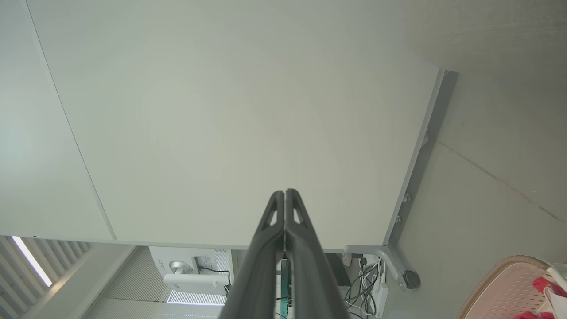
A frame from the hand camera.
- pixel column 279, row 169 depth value (centimeters): 74.1
- pixel column 310, row 164 to pixel column 279, row 169 straight line (centimeters): 10.5
- nearer of pixel column 154, row 161 and pixel column 194, row 45: pixel column 194, row 45
- sensor-to-pixel column 310, row 164 distance (centimeters): 73.3
- pixel column 42, row 149 range from camera (centimeters): 69.3
- pixel column 378, row 84 z-depth (centimeters): 63.0
- pixel column 193, row 157 camera depth (centimeters): 72.1
- dist pixel column 154, row 161 to pixel column 378, row 84 (centimeters): 74.6
